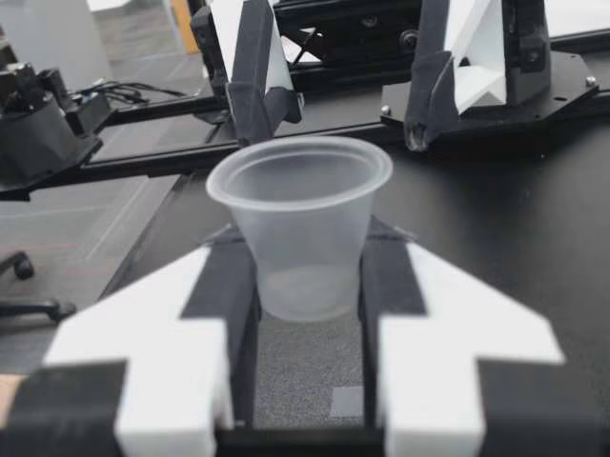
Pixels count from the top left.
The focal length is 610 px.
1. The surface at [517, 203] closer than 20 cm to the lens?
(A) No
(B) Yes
(A) No
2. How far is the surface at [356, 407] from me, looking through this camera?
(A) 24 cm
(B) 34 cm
(B) 34 cm
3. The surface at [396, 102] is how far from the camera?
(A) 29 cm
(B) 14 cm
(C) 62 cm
(C) 62 cm
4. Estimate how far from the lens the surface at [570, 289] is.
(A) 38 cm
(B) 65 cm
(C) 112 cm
(A) 38 cm
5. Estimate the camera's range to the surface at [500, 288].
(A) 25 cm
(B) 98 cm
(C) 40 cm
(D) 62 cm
(C) 40 cm
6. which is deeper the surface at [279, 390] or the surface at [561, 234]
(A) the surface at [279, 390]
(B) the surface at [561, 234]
(B) the surface at [561, 234]
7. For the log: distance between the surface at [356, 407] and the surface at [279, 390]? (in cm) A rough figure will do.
5 cm
